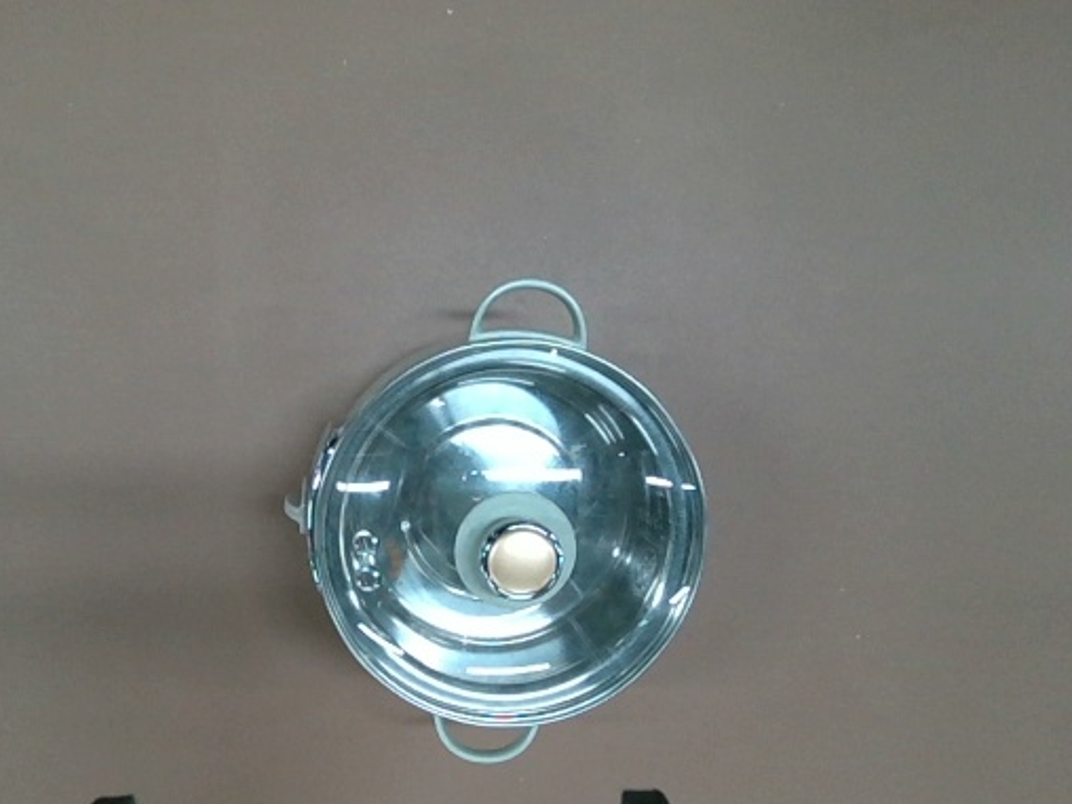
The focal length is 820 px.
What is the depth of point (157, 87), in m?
0.569
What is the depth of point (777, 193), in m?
0.597
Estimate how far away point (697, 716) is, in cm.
66.6
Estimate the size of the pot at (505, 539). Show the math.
Physical span ≈ 24.0 cm
Edge pixels: (354, 655), (659, 405)
Span in the image = √((659 - 354)² + (655 - 405)²) = 394 px
